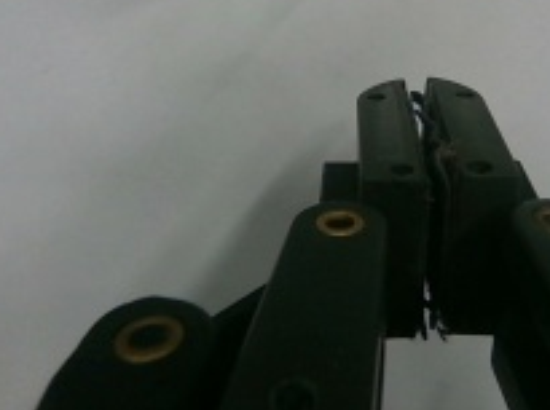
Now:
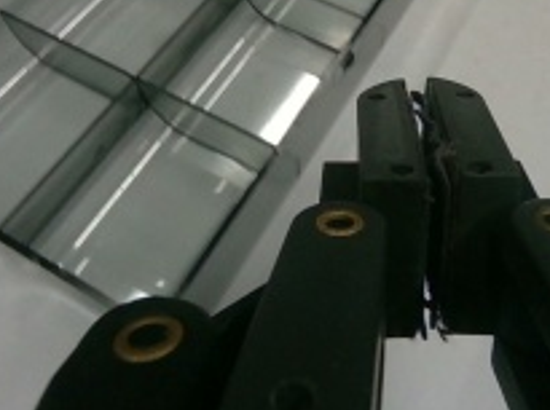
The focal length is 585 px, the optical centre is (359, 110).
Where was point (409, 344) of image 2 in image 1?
out of view
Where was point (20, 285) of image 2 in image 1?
out of view
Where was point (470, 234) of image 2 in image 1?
on the gripper
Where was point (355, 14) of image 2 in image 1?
out of view
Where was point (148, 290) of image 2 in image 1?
out of view
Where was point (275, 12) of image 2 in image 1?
out of view
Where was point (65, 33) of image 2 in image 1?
out of view
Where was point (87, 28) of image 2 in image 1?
out of view
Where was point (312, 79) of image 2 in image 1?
out of view
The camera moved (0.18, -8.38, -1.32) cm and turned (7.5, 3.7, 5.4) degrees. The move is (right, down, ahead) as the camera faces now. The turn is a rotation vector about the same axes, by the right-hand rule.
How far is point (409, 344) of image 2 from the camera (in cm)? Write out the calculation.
Same point in image 1: out of view, so can't triangulate
Depth ≈ 17.3 cm
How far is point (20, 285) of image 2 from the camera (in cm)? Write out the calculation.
Same point in image 1: out of view, so can't triangulate
Depth ≈ 17.6 cm
